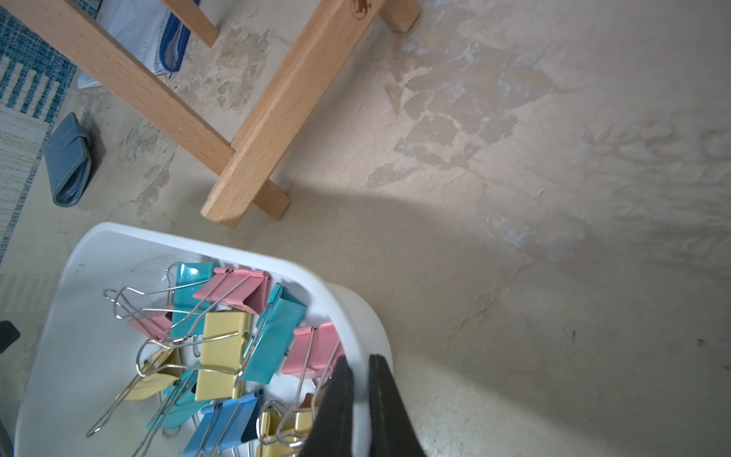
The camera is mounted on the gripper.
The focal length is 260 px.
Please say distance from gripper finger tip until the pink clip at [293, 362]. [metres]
0.064 m
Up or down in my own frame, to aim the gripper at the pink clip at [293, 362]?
down
